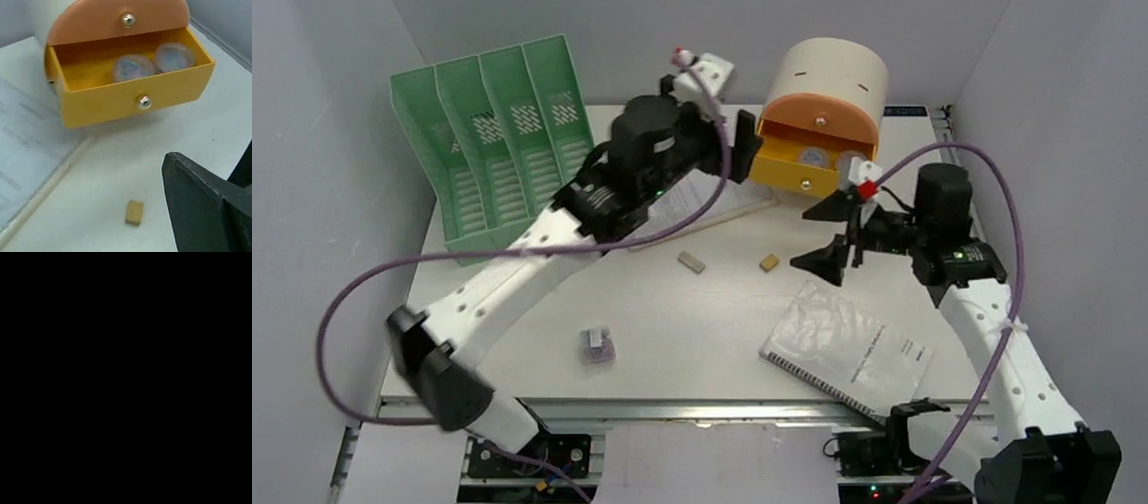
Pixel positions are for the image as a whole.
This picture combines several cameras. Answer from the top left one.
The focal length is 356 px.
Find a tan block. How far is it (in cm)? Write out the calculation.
Position in the image: (134, 211)
Edge pixels: (132, 225), (136, 200)
Size in pixels = sqrt((136 - 132)**2 + (225 - 200)**2) = 25 px
Actual size ~ 3.8 cm
Distance = focal length * actual size / size in pixels = 356 * 3.8 / 25 = 54.1 cm
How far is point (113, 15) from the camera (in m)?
0.500
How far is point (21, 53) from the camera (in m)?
0.746
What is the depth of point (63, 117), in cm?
50.3
